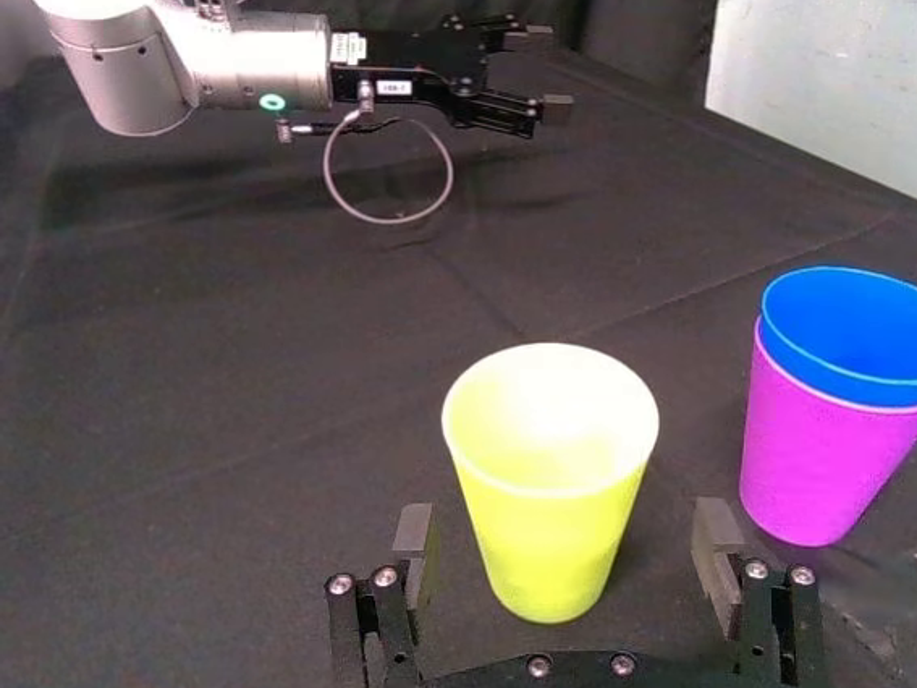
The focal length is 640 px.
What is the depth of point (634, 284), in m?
0.393
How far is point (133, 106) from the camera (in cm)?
36.9
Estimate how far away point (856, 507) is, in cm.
22.7
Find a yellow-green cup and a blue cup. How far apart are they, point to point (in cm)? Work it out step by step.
Yellow-green cup: pixel (547, 423), depth ≈ 22.2 cm
Blue cup: pixel (857, 334), depth ≈ 23.9 cm
Gap across the image ≈ 12.2 cm
Depth gap = 23.9 − 22.2 = 1.7 cm
Straight-line distance = √(gap across the image² + depth gap²) = √(12.2² + 1.7²) = 12.3 cm
